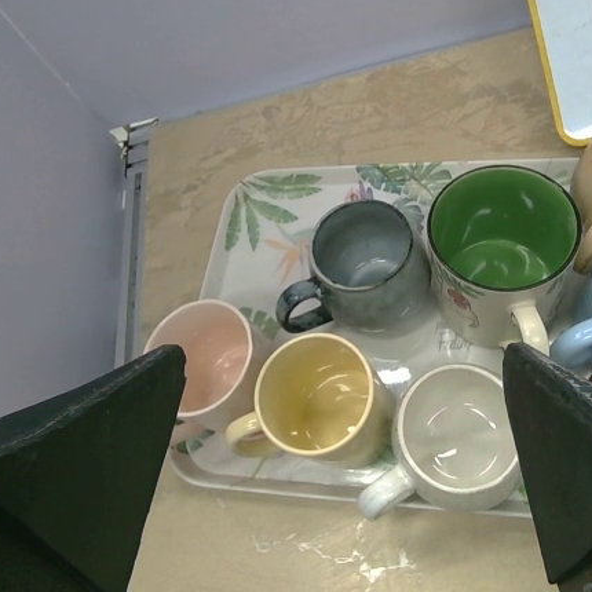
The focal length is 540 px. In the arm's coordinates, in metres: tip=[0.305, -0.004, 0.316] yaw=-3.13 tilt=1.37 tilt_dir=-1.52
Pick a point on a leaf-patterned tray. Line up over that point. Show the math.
Leaf-patterned tray: at (271, 214)
Where the gripper would land: (421, 479)
Error right in the picture ≈ -0.146 m
Error up in the picture ≈ 0.272 m
Picture right, in the arm's axes = (cos(yaw), sin(yaw)) = (cos(-3.13), sin(-3.13)) = (-1.000, -0.012)
Picture up, in the arm's axes = (-sin(yaw), cos(yaw)) = (0.012, -1.000)
Move = error right × picture right + error up × picture up = -0.146 × (-1.000, -0.012) + 0.272 × (0.012, -1.000) = (0.149, -0.270) m
Target = tip + move = (0.305, -0.004) + (0.149, -0.270) = (0.454, -0.274) m
Length of the move = √(0.149² + (-0.270)²) = 0.308 m
Lined up already (within 0.02 m)? 0.308 ≥ 0.02, so no
